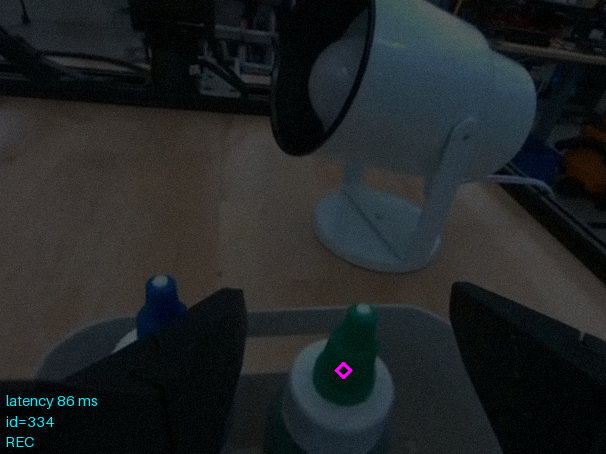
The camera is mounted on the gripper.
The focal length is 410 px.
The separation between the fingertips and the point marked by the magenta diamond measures 0.8 inches.
